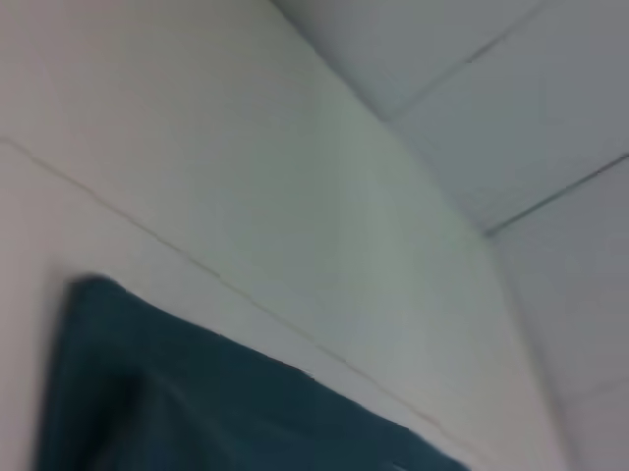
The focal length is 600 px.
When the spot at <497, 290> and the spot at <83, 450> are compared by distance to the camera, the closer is the spot at <83, 450>.
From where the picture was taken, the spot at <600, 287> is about 1.008 m away.
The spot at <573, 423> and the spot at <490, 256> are 0.329 m apart.
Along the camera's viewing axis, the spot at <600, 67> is 0.950 m out.
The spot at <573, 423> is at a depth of 0.928 m.
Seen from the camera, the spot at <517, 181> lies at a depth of 1.093 m.
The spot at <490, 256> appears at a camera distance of 1.132 m.
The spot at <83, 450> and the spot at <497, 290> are 0.899 m apart.
